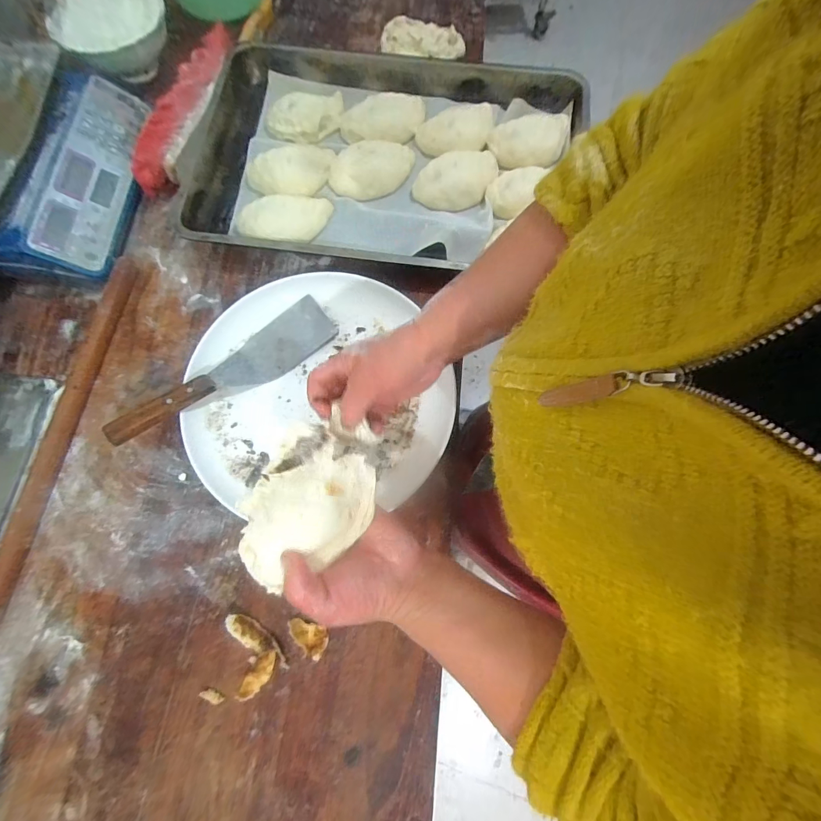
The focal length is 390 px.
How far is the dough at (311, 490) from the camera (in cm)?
30.8
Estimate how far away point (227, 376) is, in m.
0.474
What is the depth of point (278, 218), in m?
0.547
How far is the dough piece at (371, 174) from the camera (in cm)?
58.9
